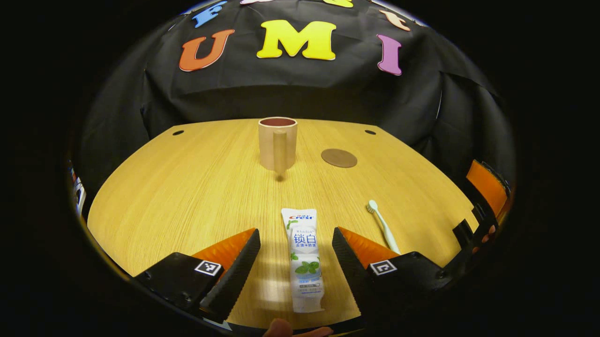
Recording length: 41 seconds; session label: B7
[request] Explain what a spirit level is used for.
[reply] A spirit level is used to check whether a surface is perfectly horizontal or vertical.
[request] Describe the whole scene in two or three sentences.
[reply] A wooden table holds a mug, a round coaster, a toothpaste tube and a toothbrush. Gripper fingers with orange parts and black-and-white markers reach in from the bottom of the view. Behind the table hangs dark cloth with colourful letters on it.
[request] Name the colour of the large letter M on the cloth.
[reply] The letter M is yellow.
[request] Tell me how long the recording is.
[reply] The recording is 41 seconds long.
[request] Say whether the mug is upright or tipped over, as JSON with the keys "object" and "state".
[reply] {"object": "mug", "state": "upright"}
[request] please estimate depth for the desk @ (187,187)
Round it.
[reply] around 22 centimeters
